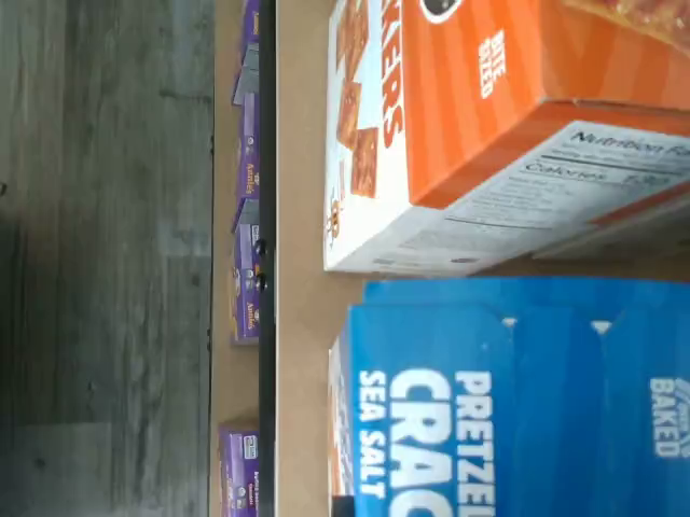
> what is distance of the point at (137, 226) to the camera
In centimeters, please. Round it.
101 centimeters.
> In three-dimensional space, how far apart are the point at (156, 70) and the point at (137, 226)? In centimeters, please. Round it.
26 centimeters.
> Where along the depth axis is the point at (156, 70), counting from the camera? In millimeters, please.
1065 millimeters.
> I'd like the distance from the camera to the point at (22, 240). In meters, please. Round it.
0.97 meters.
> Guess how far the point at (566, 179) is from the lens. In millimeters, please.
176 millimeters.
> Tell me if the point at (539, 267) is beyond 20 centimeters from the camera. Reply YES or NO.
YES.
